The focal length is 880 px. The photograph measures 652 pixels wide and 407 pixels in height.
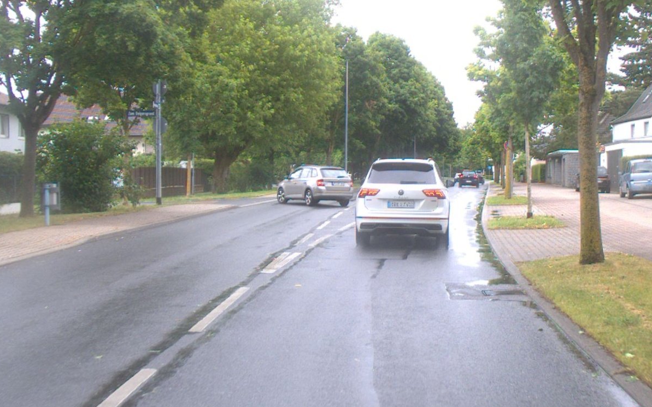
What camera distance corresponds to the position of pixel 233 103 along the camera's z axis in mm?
44109

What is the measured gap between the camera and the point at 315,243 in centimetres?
1715

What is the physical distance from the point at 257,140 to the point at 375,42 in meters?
23.5

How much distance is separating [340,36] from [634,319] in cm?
5548

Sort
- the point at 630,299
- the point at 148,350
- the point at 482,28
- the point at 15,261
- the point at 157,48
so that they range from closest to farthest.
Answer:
the point at 148,350
the point at 630,299
the point at 15,261
the point at 157,48
the point at 482,28

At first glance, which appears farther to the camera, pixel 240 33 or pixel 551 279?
pixel 240 33

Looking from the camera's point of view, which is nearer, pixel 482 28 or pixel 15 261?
pixel 15 261

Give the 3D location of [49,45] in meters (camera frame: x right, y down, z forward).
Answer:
(-6.25, -3.42, 20.20)

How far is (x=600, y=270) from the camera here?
11.5m

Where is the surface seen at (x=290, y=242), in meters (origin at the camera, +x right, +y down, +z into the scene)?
(-0.68, 0.71, 17.18)

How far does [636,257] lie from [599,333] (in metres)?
4.98

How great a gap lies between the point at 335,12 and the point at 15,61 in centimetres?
3610

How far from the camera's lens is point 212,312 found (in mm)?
8991

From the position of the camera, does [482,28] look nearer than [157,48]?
No

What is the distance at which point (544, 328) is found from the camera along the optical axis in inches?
325

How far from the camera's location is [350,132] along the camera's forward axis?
7439cm

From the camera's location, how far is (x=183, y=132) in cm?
4394

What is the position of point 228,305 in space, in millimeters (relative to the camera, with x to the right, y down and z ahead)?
(-1023, 1024, 9376)

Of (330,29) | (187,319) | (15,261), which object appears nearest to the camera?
(187,319)

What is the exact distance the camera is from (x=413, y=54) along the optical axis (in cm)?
7329

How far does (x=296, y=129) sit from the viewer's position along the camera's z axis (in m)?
52.6

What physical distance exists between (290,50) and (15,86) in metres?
27.2

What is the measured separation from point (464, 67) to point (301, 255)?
81.4ft
